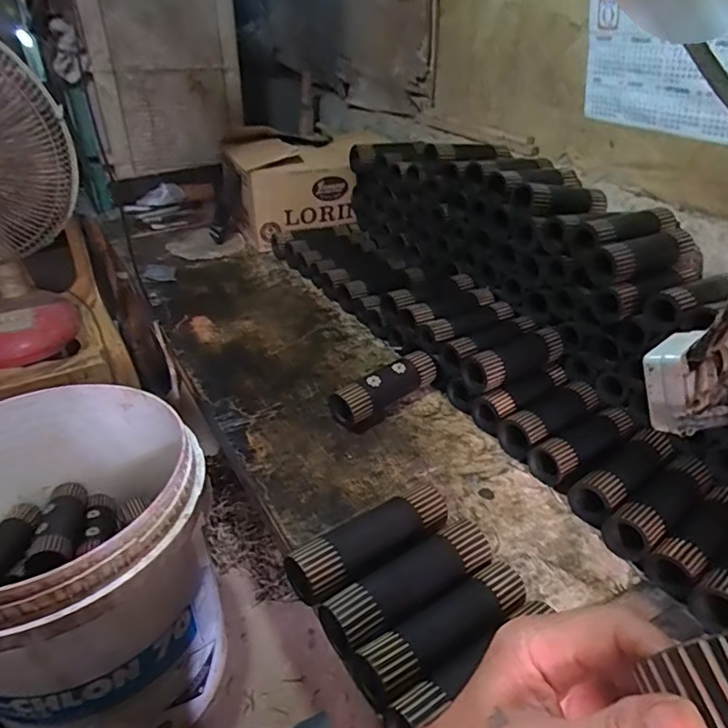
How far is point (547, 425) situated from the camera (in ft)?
2.41

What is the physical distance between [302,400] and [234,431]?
0.368 ft

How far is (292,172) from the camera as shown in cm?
122.0

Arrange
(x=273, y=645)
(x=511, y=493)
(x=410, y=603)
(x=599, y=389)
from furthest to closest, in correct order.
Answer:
(x=273, y=645) > (x=599, y=389) > (x=511, y=493) > (x=410, y=603)

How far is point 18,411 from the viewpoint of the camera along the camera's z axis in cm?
83.1

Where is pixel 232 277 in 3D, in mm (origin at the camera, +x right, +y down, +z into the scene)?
(-274, -179, 1150)

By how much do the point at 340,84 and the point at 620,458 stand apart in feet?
4.20

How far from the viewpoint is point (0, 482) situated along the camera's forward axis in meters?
0.87

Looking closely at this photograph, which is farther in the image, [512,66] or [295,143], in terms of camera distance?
[295,143]

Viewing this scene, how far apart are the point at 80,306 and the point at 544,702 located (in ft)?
4.34

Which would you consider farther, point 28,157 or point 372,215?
point 372,215

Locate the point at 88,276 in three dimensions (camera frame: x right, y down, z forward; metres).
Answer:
(-0.633, -0.199, 1.284)

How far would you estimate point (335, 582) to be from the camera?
1.658 feet

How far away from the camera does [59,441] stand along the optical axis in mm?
894

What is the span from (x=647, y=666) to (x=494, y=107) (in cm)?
126.2

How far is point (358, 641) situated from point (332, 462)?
0.28 m

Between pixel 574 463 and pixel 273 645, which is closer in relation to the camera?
pixel 574 463

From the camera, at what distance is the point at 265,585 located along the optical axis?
1.12 metres

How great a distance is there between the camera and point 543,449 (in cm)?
69.6

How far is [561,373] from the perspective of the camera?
83.9cm

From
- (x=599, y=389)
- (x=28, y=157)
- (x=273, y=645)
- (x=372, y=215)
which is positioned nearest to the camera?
(x=599, y=389)

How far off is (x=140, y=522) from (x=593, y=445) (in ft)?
1.91

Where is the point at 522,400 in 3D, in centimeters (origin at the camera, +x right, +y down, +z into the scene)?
(23.5, 5.4, 78.9)
